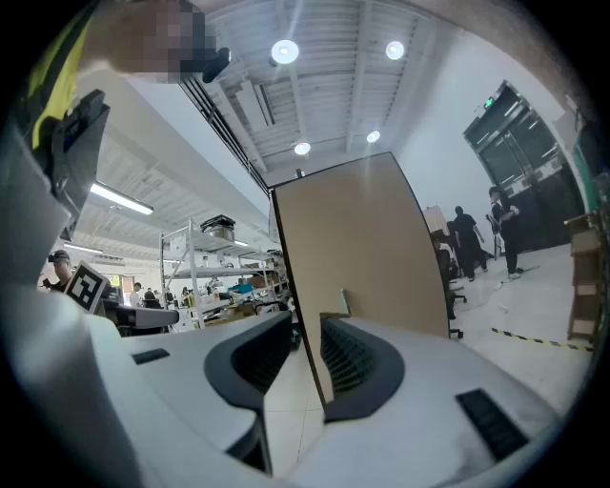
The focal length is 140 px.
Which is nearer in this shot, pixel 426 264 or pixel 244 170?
pixel 426 264

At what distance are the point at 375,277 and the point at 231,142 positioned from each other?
3225mm

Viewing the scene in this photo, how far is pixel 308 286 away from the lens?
84.2 cm

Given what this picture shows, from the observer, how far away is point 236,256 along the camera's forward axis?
9.637 ft

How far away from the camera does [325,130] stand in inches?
189.09

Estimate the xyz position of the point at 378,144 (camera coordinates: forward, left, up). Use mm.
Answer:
(5452, -3333, 4483)

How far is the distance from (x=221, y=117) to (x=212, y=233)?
2171 mm

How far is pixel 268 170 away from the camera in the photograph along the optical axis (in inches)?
240.68

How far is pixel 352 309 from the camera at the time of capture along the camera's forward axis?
765 millimetres

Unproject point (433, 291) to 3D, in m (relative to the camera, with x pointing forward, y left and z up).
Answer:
(0.670, -0.758, -0.294)

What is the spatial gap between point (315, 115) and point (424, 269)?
5738 millimetres

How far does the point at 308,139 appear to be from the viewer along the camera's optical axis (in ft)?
16.860

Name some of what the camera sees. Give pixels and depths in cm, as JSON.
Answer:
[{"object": "mop handle", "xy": [342, 303], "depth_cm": 78.3}]

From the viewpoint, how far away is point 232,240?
2165mm

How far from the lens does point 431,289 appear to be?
2.215ft

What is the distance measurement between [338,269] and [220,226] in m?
1.896

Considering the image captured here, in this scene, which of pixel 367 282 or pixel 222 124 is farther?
pixel 222 124

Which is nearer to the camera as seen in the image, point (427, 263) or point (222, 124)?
point (427, 263)
